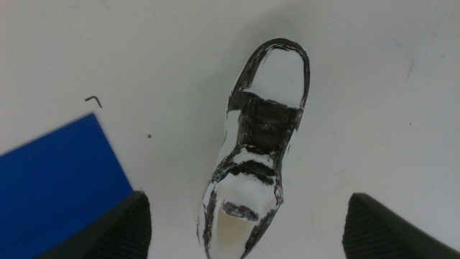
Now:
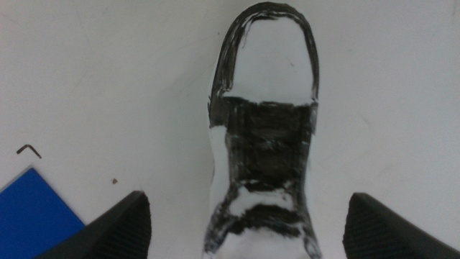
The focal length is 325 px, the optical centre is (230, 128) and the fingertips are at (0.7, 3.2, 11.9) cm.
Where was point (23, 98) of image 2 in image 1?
[100, 63]
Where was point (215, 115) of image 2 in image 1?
[234, 103]
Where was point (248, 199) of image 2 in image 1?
[246, 156]
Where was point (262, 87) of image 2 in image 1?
[270, 90]
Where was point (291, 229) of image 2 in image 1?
[268, 179]
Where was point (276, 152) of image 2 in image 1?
[269, 133]
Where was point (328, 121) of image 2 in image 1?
[308, 128]
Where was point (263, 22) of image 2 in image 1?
[279, 51]
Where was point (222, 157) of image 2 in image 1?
[234, 128]
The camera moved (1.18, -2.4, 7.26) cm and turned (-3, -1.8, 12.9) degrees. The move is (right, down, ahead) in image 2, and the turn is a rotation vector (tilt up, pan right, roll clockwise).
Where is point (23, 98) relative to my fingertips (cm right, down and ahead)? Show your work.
In image 1: (100, 63)
Lens distortion: small
With the camera's turn undone = (100, 63) rotated by (3, 1.8, -12.9) degrees = (97, 76)
Parallax in x = 97 − 23 = 74 px
Pixels from centre = 97 − 230 = -133 px
Depth = (focal length × move right − pixels from centre × move ahead) / parallax = (325 × 1.18 − (-133) × 7.26) / 74 = (383.5 − (-965.58)) / 74 = 1349.08 / 74 = 18.2 cm
Right of the camera = (x − centre x) × depth / focal length = (23 − 230) × 18.2 / 325 = -11.6 cm
Down from the camera = (y − centre y) × depth / focal length = (98 − 128) × 18.2 / 325 = -1.7 cm
From the fingertips = (right, down, depth) − fingertips = (-11.6, -1.7, 18.2) − (0.7, 3.2, 11.9) = (-12.3, -4.9, 6.3) cm
Would closing now pinch that exact spot? no
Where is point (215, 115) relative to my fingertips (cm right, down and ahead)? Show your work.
In image 1: (234, 103)
Lens distortion: small
With the camera's turn undone = (234, 103) rotated by (3, 1.8, -12.9) degrees = (237, 85)
Parallax in y = 85 − 115 = -30 px
Pixels from centre = 85 − 128 = -43 px
Depth = (focal length × move down − pixels from centre × move ahead) / parallax = (325 × (-2.4) − (-43) × 7.26) / (-30) = (-780 − (-312.18)) / (-30) = -467.82 / (-30) = 15.6 cm
Right of the camera = (x − centre x) × depth / focal length = (215 − 230) × 15.6 / 325 = -0.7 cm
Down from the camera = (y − centre y) × depth / focal length = (115 − 128) × 15.6 / 325 = -0.6 cm
From the fingertips = (right, down, depth) − fingertips = (-0.7, -0.6, 15.6) − (0.7, 3.2, 11.9) = (-1.4, -3.8, 3.7) cm
Would closing now pinch that exact spot? no
